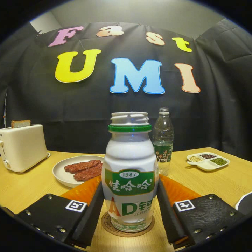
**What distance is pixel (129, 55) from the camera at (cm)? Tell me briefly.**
The distance between the lens and pixel (129, 55) is 65.2 cm.

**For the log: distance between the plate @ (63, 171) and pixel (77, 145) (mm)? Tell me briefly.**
Between the plate @ (63, 171) and pixel (77, 145), the distance is 385 mm.

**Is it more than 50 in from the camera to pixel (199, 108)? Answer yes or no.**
no

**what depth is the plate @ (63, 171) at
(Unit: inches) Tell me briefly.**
The camera is separated from the plate @ (63, 171) by 9.7 in.

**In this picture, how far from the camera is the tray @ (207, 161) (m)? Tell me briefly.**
Looking through the camera, the tray @ (207, 161) is about 0.299 m away.

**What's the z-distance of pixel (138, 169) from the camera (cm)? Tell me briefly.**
Relative to the camera, pixel (138, 169) sits at a depth of 8.7 cm.

